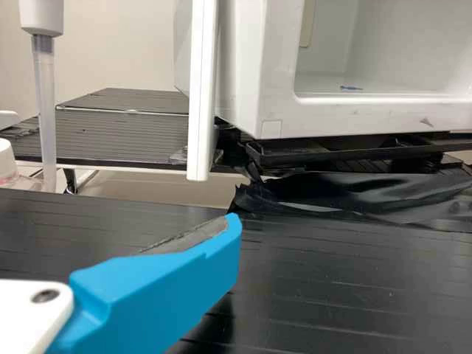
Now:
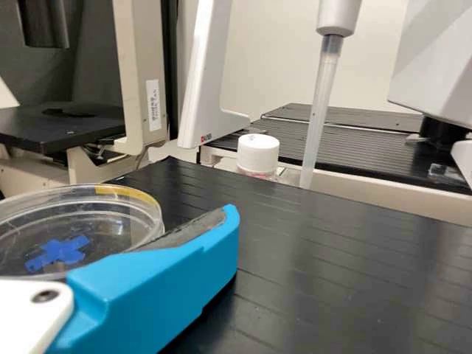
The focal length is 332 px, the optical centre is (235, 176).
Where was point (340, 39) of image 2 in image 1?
[49, 39]
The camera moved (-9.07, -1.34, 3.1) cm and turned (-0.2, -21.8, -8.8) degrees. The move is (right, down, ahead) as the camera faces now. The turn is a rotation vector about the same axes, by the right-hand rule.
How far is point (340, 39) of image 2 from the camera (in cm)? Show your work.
Same point in image 1: (49, 39)
Lens distortion: small
Corrected for the turn = (49, 39) rotated by (0.2, 21.8, 8.8) degrees = (211, 38)
Parallax in x = 211 - 340 = -129 px
Pixels from centre = 211 - 235 = -24 px
Depth = (focal length * move right - pixels from centre * move ahead) / parallax = (332 * (-9.07) - (-24) * 3.1) / (-129) = (-3011.24 - (-74.4)) / (-129) = -2936.84 / (-129) = 22.8 cm
